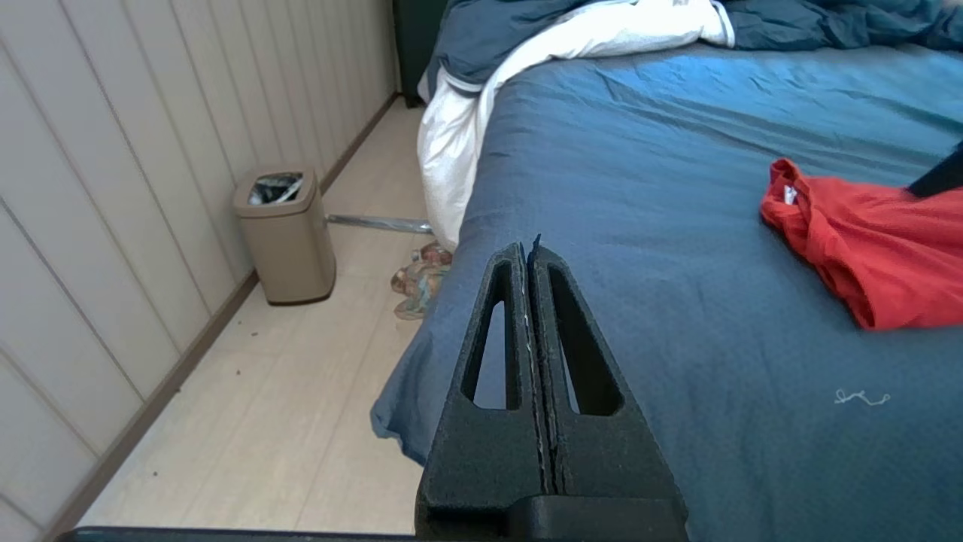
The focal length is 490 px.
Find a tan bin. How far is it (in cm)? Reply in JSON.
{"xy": [286, 226], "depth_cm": 107.0}
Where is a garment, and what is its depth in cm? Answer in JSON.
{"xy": [877, 238], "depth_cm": 40.3}
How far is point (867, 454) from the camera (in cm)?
38.1
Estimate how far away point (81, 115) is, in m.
0.769
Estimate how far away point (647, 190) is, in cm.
53.1
